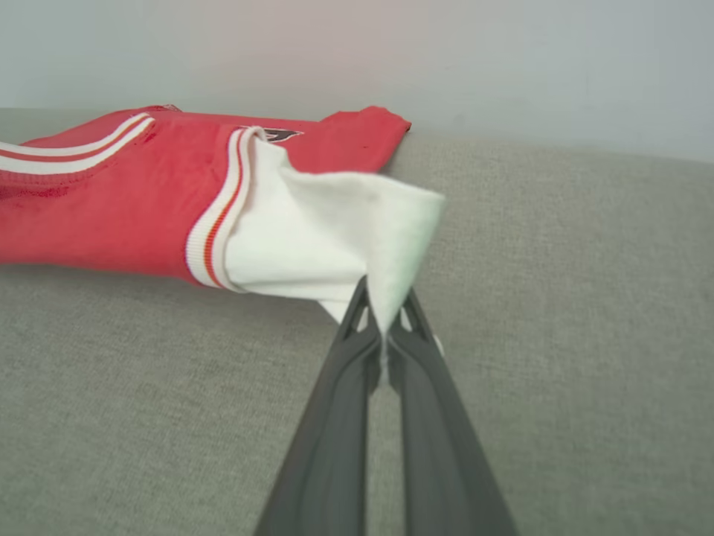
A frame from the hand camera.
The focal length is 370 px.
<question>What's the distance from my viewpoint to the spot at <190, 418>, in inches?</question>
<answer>around 7.1 in</answer>
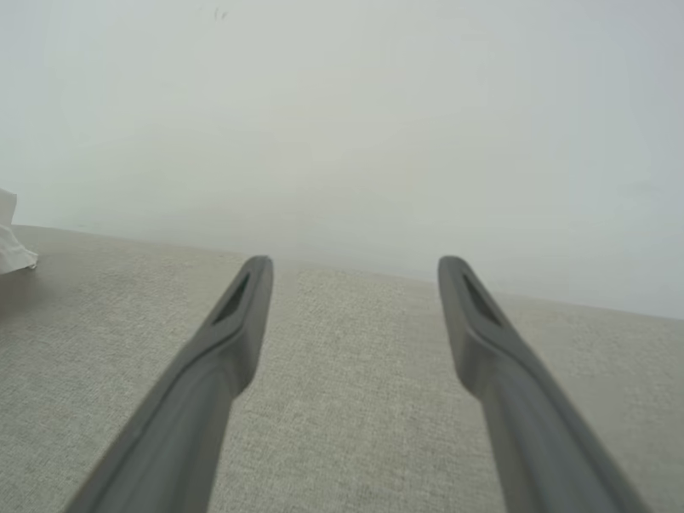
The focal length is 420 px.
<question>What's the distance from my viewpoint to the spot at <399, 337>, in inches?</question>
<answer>around 12.3 in</answer>
